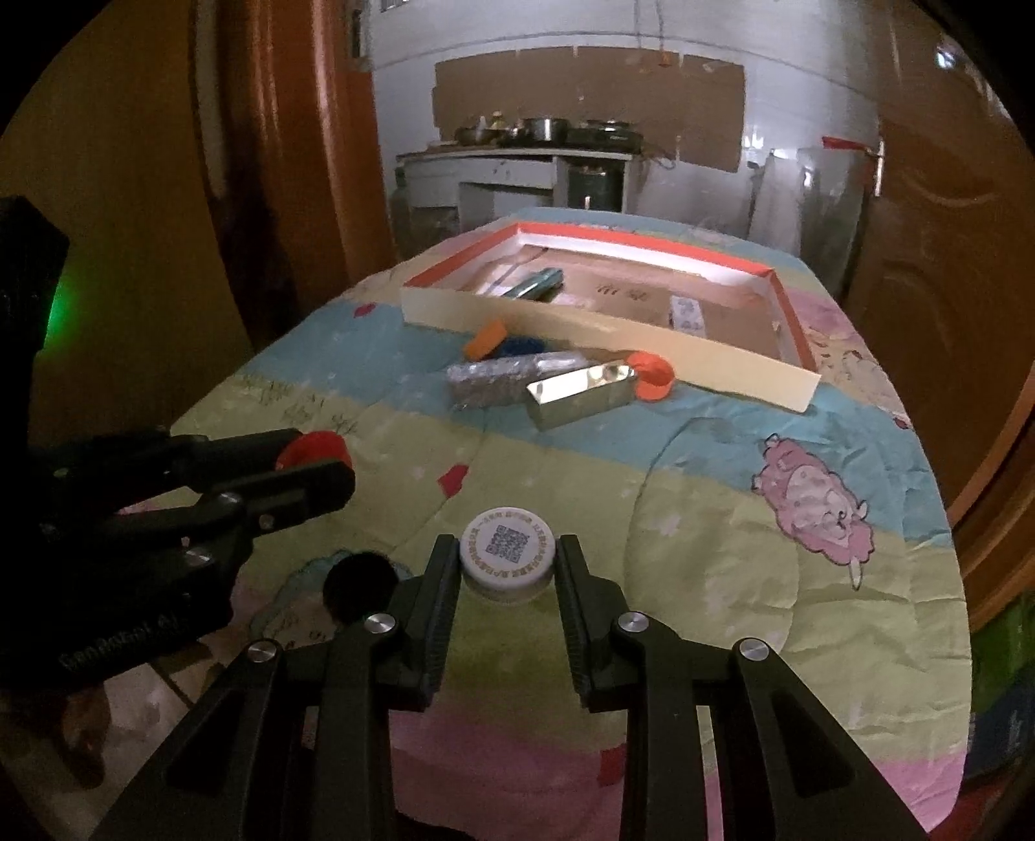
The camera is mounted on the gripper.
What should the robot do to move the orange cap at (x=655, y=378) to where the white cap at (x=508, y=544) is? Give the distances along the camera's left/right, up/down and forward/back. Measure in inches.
3.2 inches to the left, 2.6 inches down, 3.9 inches back.
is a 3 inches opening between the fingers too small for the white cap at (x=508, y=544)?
No.
